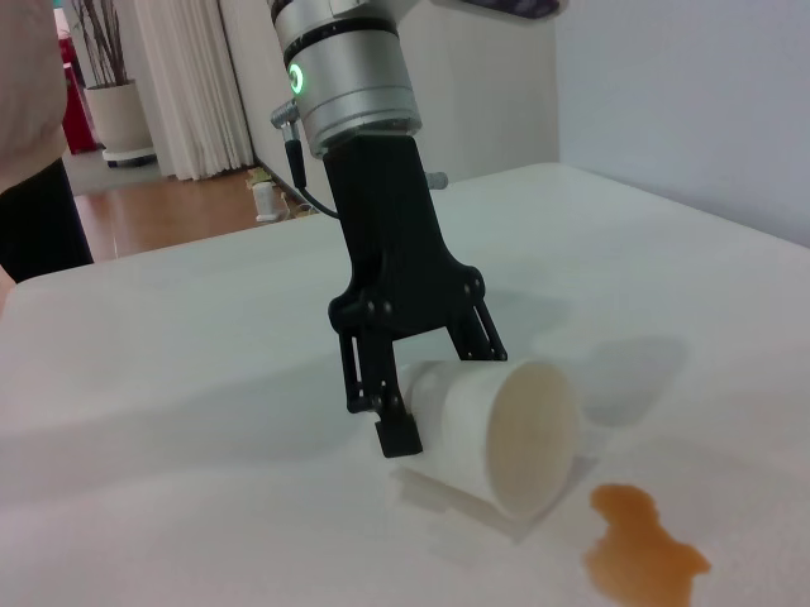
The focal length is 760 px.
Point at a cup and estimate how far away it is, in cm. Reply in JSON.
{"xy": [499, 423], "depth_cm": 31.2}
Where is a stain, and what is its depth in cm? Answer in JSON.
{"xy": [639, 568], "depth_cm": 31.4}
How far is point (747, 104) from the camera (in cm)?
59.4
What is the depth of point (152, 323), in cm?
59.9
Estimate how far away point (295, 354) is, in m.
0.52
